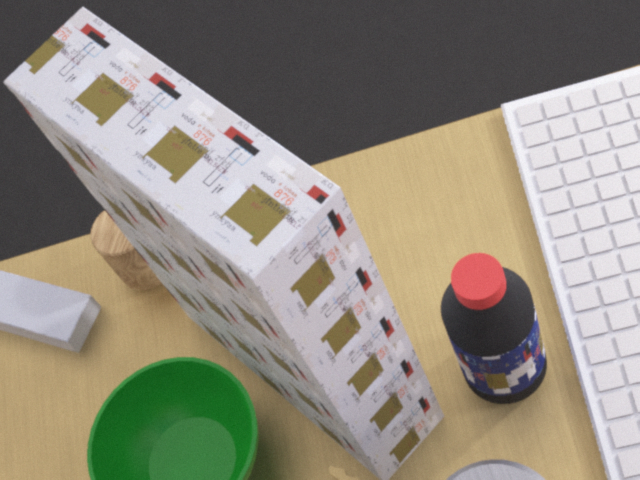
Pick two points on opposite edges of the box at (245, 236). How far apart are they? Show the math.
True span ~ 32.0 cm
Edge pixels: (32, 55), (435, 397)
Span in the image = sqrt((435 - 32)**2 + (397 - 55)**2) = 529 px
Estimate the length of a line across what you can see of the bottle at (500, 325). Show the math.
True span ~ 5.2 cm
Edge pixels: (451, 342), (535, 314)
Span in the image = sqrt((535 - 451)**2 + (342 - 314)**2) = 89 px
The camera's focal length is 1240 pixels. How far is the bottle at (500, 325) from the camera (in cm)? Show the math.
Depth = focal length * true span / span in the image = 1240 * 5.2 / 89 = 72.4 cm
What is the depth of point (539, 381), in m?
0.795
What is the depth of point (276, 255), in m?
0.554
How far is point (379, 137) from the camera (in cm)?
196.6
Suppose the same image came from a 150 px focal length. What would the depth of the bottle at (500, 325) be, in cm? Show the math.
Depth = focal length * true span / span in the image = 150 * 5.2 / 89 = 8.8 cm
